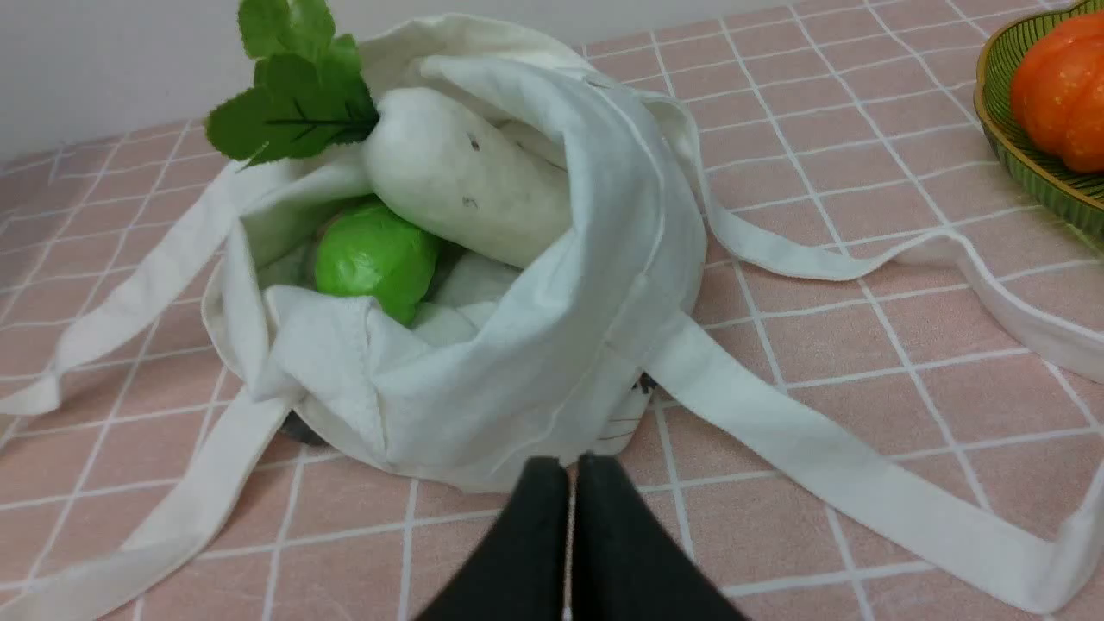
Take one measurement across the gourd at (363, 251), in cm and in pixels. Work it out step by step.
Real size ≈ 4.8 cm
Edge pixels: (321, 235), (432, 278)
Size in the image = √((432 - 321)² + (278 - 235)²) = 119 px
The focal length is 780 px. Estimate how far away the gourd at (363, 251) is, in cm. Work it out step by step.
Depth = focal length × real size / size in the image = 780 × 4.8 / 119 = 31.5 cm
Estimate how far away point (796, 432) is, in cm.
26.8
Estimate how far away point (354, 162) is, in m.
0.311
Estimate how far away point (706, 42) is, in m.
0.527
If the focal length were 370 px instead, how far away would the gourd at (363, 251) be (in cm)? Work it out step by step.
Depth = focal length × real size / size in the image = 370 × 4.8 / 119 = 14.9 cm
